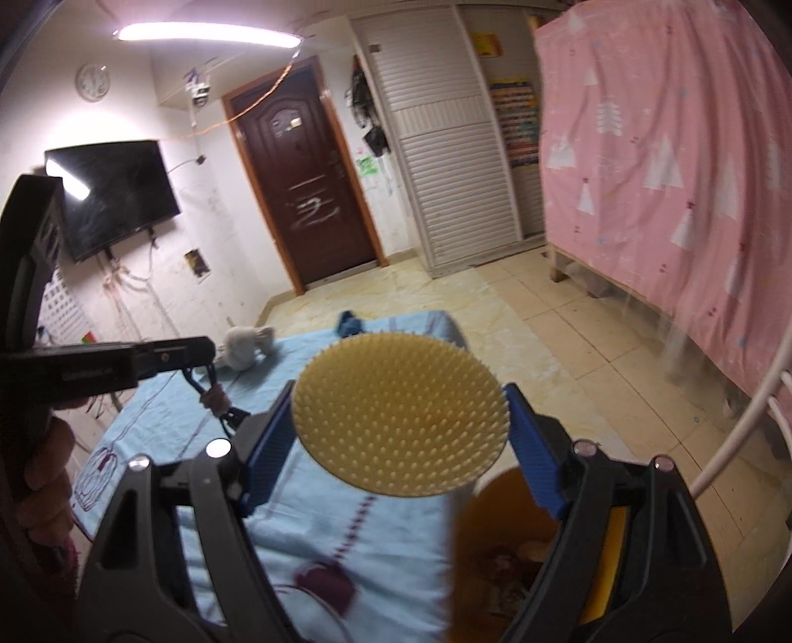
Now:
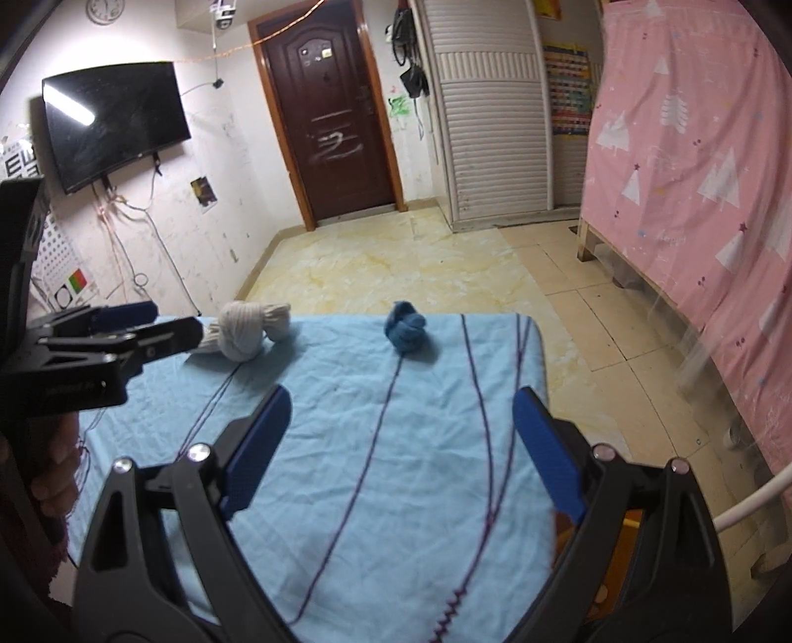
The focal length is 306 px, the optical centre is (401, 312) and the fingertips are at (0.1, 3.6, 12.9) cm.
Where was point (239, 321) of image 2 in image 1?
[238, 337]
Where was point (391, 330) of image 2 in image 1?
[340, 331]
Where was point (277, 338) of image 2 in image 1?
[266, 352]
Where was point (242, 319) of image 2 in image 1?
[240, 335]
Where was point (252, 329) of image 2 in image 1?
[248, 342]
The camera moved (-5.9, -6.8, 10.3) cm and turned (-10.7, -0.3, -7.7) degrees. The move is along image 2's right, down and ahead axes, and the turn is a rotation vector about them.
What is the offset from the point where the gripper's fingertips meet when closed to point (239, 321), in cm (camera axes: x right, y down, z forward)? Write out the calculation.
In image 1: (238, 337)
Lens distortion: noticeable, but triangulation still works here
With the camera's turn undone = (238, 337) rotated by (10.7, 0.3, 7.7) degrees = (241, 258)
Shift in y = 258 − 321 = -63 px
Pixels from centre = 258 − 312 = -54 px
Depth = (focal length × move down − pixels from centre × move ahead) / shift = (306 × (-6.8) − (-54) × 10.3) / (-63) = (-2080.8 − (-556.2)) / (-63) = -1524.6 / (-63) = 24.2 cm
Right of the camera ≈ -14.3 cm
Down from the camera ≈ 0.9 cm
Offset = (right, down, depth) − fingertips = (-14.3, 0.9, 24.2) − (0.1, 3.6, 12.9) = (-14.4, -2.7, 11.3) cm
Would the fingertips close on that exact spot? no
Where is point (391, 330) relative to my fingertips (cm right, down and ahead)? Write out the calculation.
In image 1: (340, 331)
Lens distortion: small
With the camera's turn undone = (340, 331) rotated by (10.7, 0.3, 7.7) degrees = (343, 265)
Shift in y = 265 − 330 = -65 px
Pixels from centre = 265 − 312 = -47 px
Depth = (focal length × move down − pixels from centre × move ahead) / shift = (306 × (-6.8) − (-47) × 10.3) / (-65) = (-2080.8 − (-484.1)) / (-65) = -1596.7 / (-65) = 24.6 cm
Right of the camera = (x − centre x) × depth / focal length = (391 − 401) × 24.6 / 306 = -0.8 cm
Down from the camera = (y − centre y) × depth / focal length = (330 − 312) × 24.6 / 306 = 1.4 cm
Offset = (right, down, depth) − fingertips = (-0.8, 1.4, 24.6) − (0.1, 3.6, 12.9) = (-0.9, -2.2, 11.7) cm
Would the fingertips close on that exact spot? no
